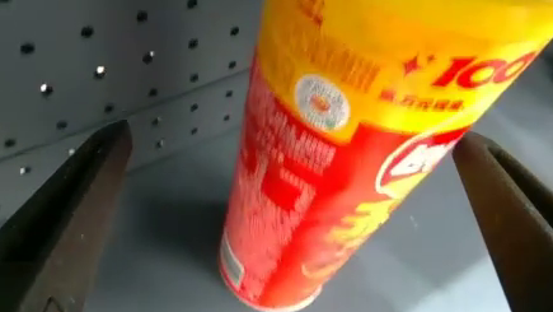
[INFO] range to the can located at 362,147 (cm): 10
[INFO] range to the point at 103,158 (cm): 10
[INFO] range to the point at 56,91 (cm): 18
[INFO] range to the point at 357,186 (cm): 12
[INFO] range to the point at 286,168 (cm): 12
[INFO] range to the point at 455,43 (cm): 8
